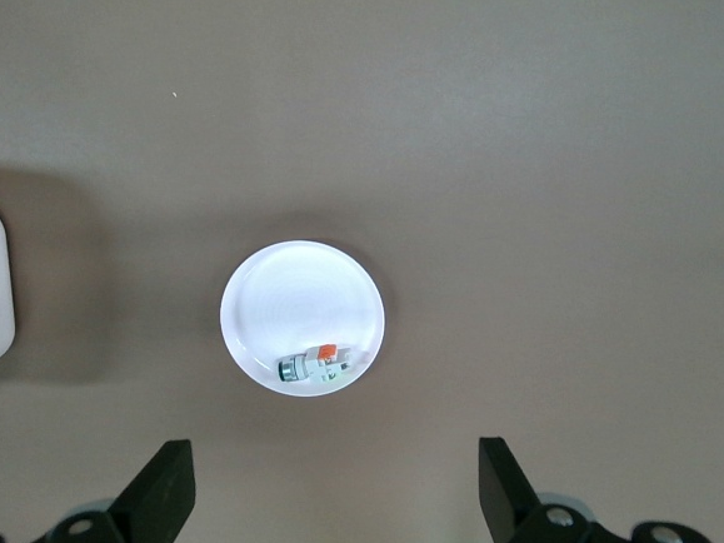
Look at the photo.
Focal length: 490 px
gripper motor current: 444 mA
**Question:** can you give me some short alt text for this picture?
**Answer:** a small white, silver and orange object on a round white plate, with dark gripper fingers at the bottom of the view.

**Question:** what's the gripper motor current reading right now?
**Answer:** 444 mA

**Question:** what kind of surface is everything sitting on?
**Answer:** a plain, smooth greyish-beige surface

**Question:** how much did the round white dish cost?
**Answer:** can't tell from a photo

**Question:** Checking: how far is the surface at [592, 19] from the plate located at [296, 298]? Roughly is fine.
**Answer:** 42 centimetres

